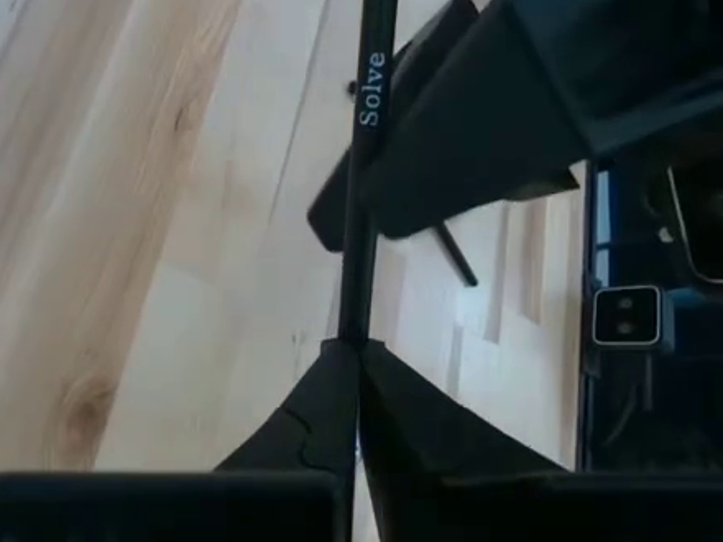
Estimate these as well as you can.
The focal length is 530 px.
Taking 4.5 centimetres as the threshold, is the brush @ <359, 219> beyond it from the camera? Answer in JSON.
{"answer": true}
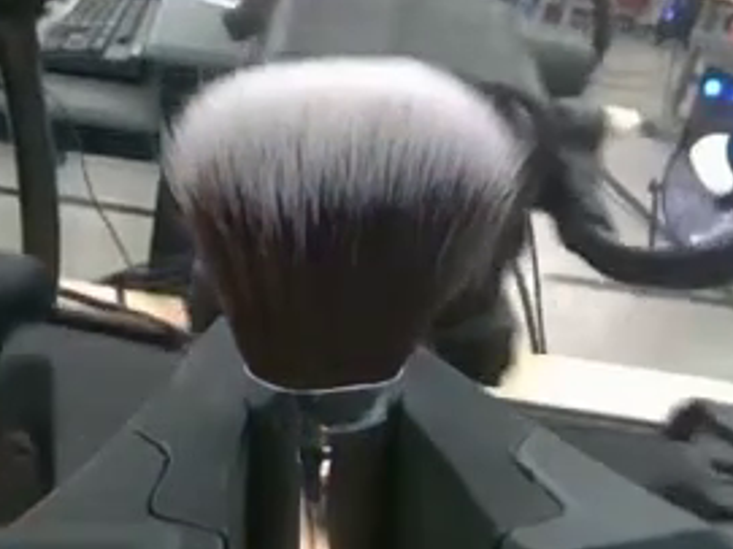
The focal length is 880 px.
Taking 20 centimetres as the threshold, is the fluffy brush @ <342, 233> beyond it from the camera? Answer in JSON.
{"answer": false}
